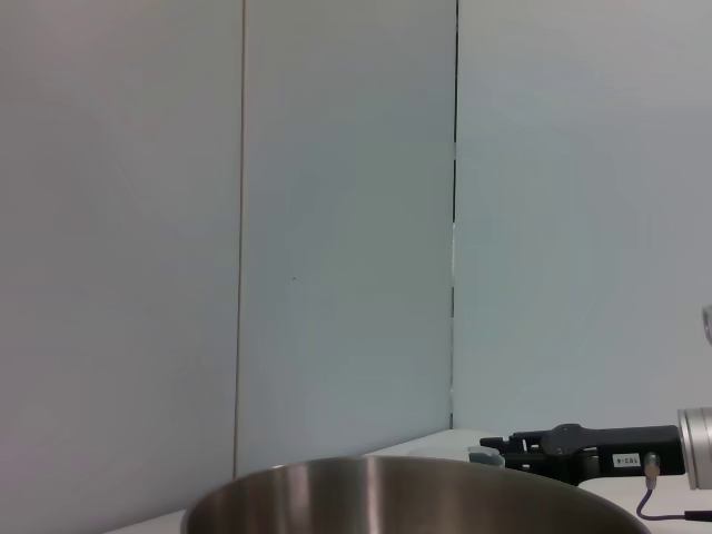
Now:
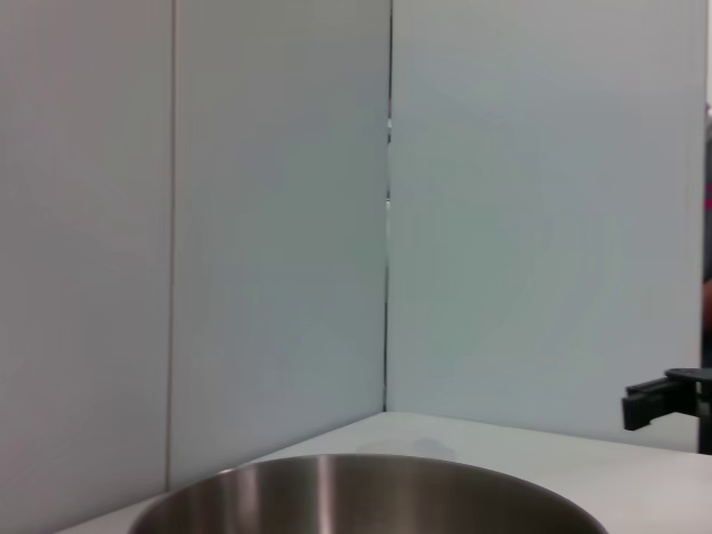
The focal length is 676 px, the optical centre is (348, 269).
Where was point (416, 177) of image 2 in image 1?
[482, 191]
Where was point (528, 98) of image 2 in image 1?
[597, 110]
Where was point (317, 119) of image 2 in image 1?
[382, 136]
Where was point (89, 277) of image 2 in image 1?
[163, 286]
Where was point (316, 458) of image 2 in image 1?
[365, 459]
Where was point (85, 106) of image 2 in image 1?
[161, 127]
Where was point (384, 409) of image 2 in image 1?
[450, 424]
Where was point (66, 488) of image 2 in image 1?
[139, 483]
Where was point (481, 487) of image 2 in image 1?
[527, 494]
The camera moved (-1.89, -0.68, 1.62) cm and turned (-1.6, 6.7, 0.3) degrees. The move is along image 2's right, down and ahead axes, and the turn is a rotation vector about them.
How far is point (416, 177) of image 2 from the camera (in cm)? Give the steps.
Match in image 1: (482, 191)
Lens distortion: small
Corrected for the turn = (482, 191) rotated by (1.6, -6.7, -0.3) degrees = (401, 173)
Parallax in x = 401 - 416 = -15 px
Pixels from centre = 401 - 348 = 53 px
Depth = (focal length * move right - pixels from centre * move ahead) / parallax = (676 * (-1.89) - 53 * 1.62) / (-15) = (-1277.64 - 85.86) / (-15) = -1363.5 / (-15) = 90.9 cm
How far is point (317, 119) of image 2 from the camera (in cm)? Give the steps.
Match in image 1: (382, 136)
Lens distortion: small
Corrected for the turn = (382, 136) rotated by (1.6, -6.7, -0.3) degrees = (302, 116)
Parallax in x = 302 - 317 = -15 px
Pixels from centre = 302 - 348 = -46 px
Depth = (focal length * move right - pixels from centre * move ahead) / parallax = (676 * (-1.89) - (-46) * 1.62) / (-15) = (-1277.64 - (-74.52)) / (-15) = -1203.12 / (-15) = 80.2 cm
